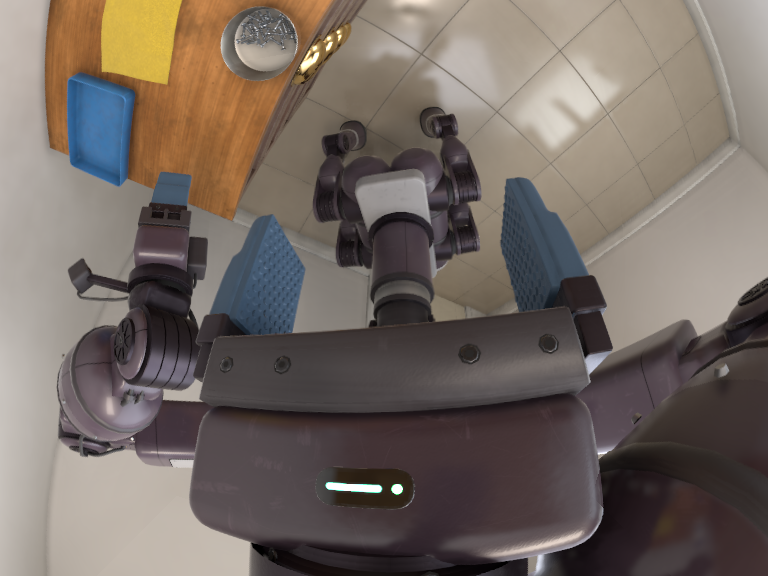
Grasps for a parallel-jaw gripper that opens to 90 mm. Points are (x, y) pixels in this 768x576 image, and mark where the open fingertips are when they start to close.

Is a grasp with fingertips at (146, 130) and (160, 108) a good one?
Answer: No

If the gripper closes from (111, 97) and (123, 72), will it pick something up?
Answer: Yes

